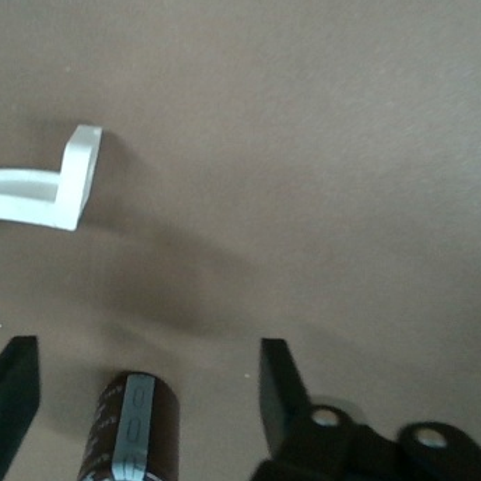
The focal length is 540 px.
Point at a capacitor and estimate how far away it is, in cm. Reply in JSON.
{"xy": [129, 464], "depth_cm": 14.6}
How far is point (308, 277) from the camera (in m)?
0.177
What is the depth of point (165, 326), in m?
0.182
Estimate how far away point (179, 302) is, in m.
0.180
